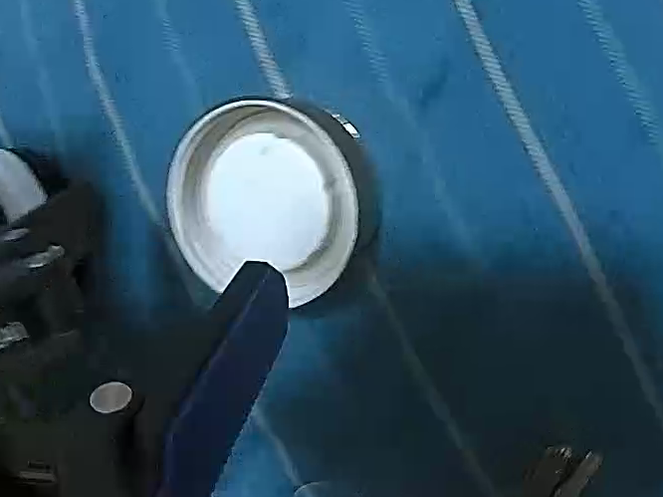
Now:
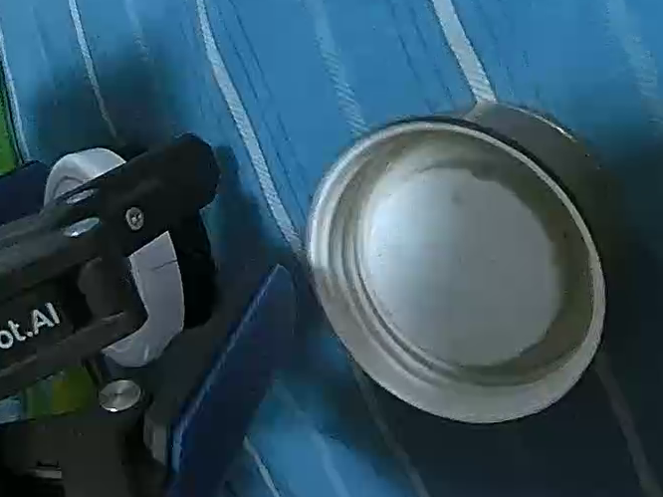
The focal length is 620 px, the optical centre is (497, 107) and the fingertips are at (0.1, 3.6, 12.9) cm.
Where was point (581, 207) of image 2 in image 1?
[348, 159]
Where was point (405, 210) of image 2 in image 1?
[232, 166]
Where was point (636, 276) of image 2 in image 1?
[390, 210]
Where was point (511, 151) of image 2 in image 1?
[301, 117]
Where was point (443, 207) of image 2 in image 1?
[258, 158]
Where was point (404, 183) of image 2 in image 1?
[231, 146]
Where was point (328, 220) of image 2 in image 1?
[179, 184]
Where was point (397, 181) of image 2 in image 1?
[227, 146]
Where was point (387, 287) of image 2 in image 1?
[222, 226]
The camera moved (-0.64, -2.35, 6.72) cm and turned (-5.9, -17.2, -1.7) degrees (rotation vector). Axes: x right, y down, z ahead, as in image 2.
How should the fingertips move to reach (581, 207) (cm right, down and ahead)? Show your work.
In image 1: (348, 159)
Lens distortion: small
With the camera's turn undone = (348, 159) rotated by (5.9, 17.2, 1.7) degrees = (537, 92)
Disparity in y = 92 - 207 = -115 px
Pixels from centre = 92 - 107 = -15 px
Depth = (focal length * move down - pixels from centre * move ahead) / disparity = (620 * (-2.35) - (-15) * 6.72) / (-115) = (-1457 - (-100.8)) / (-115) = -1356.2 / (-115) = 11.8 cm
Right of the camera = (x - centre x) * depth / focal length = (581 - 497) * 11.8 / 620 = 1.6 cm
Down from the camera = (y - centre y) * depth / focal length = (207 - 107) * 11.8 / 620 = 1.9 cm
From the fingertips = (right, down, depth) - fingertips = (1.6, 1.9, 11.8) - (0.1, 3.6, 12.9) = (1.5, -1.7, -1.1) cm
Would the fingertips close on that exact spot? no
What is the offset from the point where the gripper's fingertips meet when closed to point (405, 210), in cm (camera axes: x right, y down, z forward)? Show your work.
In image 1: (232, 166)
Lens distortion: noticeable, but triangulation still works here
With the camera's turn undone = (232, 166) rotated by (5.9, 17.2, 1.7) degrees = (433, 95)
Disparity in y = 95 - 210 = -115 px
Pixels from centre = 95 - 107 = -12 px
Depth = (focal length * move down - pixels from centre * move ahead) / disparity = (620 * (-2.35) - (-12) * 6.72) / (-115) = (-1457 - (-80.64)) / (-115) = -1376.36 / (-115) = 12.0 cm
Right of the camera = (x - centre x) * depth / focal length = (405 - 497) * 12.0 / 620 = -1.8 cm
Down from the camera = (y - centre y) * depth / focal length = (210 - 107) * 12.0 / 620 = 2.0 cm
From the fingertips = (right, down, depth) - fingertips = (-1.8, 2.0, 12.0) - (0.1, 3.6, 12.9) = (-1.9, -1.6, -0.9) cm
Would the fingertips close on that exact spot? maybe
